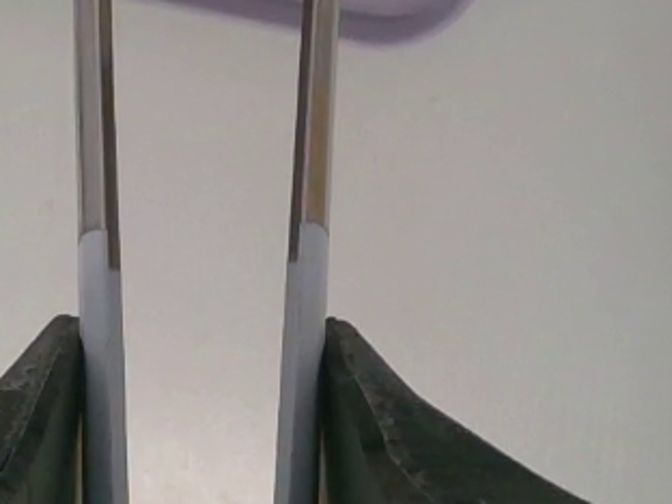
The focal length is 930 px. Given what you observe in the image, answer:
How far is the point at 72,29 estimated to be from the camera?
0.33 metres

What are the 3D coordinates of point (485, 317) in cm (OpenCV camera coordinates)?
(5.2, 2.3, 34.0)

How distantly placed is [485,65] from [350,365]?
221 mm

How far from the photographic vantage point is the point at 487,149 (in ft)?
1.08

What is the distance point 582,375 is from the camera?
1.122 ft

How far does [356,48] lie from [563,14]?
0.226 ft

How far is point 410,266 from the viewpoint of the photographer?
0.34 metres

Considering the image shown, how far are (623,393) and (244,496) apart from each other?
0.14 meters

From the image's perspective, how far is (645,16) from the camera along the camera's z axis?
316 millimetres

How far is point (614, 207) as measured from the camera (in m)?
0.33

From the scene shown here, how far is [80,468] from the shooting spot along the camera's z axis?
11.4 centimetres

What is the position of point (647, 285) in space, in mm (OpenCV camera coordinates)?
(105, 11, 334)

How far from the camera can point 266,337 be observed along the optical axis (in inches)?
13.63

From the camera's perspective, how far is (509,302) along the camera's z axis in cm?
33.8

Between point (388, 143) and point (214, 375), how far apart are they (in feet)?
0.36

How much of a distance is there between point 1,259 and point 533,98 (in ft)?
0.67

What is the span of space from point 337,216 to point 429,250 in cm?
3.5

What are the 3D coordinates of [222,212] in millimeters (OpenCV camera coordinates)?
(-42, -15, 338)
